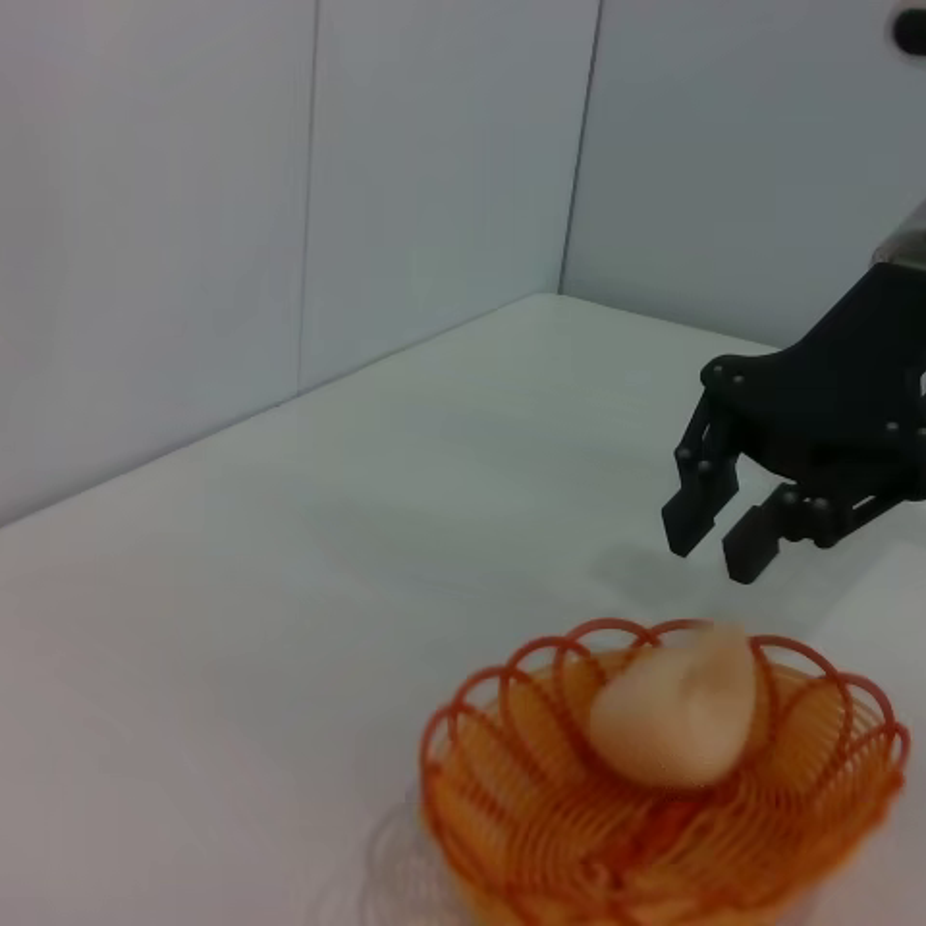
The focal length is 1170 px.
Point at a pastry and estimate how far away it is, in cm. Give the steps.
Position in the image: (678, 705)
Opposite edges: (639, 656), (734, 765)
Size in pixels = √((734 − 639)² + (765 − 656)²) = 145 px
Real size ≈ 4.7 cm
Distance = focal length × real size / size in pixels = 1170 × 4.7 / 145 = 37.9 cm
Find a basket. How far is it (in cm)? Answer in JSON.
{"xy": [473, 774], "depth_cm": 36.9}
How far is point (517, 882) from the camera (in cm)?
33.4
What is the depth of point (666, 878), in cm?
34.5
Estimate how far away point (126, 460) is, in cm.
54.7
